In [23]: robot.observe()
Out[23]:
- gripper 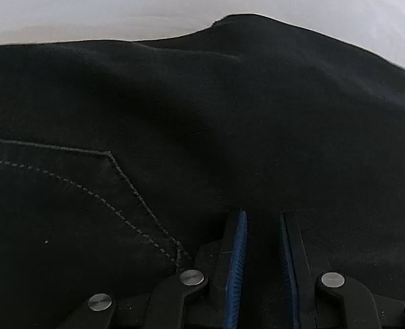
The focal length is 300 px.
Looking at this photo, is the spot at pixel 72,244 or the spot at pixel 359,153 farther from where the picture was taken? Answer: The spot at pixel 359,153
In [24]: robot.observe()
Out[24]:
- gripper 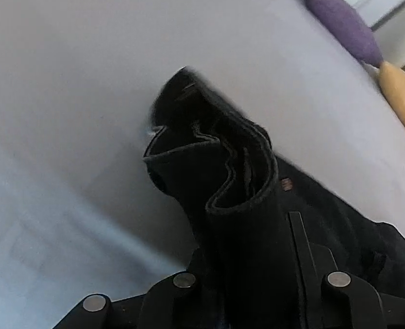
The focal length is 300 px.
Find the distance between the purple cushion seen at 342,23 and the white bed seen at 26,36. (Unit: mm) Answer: Around 1019 mm
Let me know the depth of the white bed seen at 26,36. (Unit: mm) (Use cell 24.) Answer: Around 191 mm
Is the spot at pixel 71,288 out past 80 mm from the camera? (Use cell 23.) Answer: Yes
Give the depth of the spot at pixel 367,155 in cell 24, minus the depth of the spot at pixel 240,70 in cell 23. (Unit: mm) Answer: 337 mm
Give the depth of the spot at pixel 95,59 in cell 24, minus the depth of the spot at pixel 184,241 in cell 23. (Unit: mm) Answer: 107 mm
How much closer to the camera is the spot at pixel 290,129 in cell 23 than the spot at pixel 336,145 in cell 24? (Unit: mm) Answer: 282 mm
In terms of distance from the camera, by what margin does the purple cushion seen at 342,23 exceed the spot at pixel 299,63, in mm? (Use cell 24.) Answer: Around 359 mm
